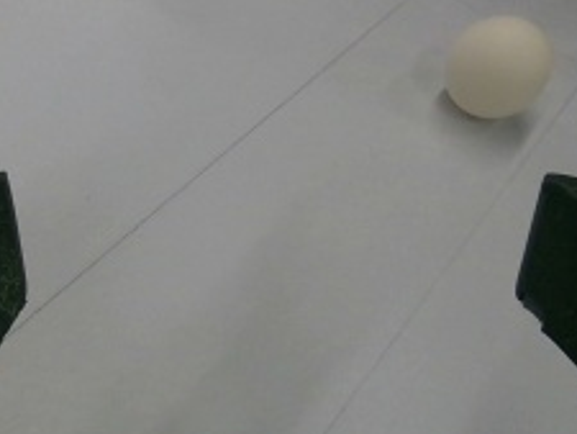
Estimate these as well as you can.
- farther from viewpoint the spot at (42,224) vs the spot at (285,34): the spot at (285,34)
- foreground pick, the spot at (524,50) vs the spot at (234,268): the spot at (234,268)
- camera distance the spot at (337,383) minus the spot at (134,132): -4.6 centimetres
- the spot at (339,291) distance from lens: 19.0 centimetres
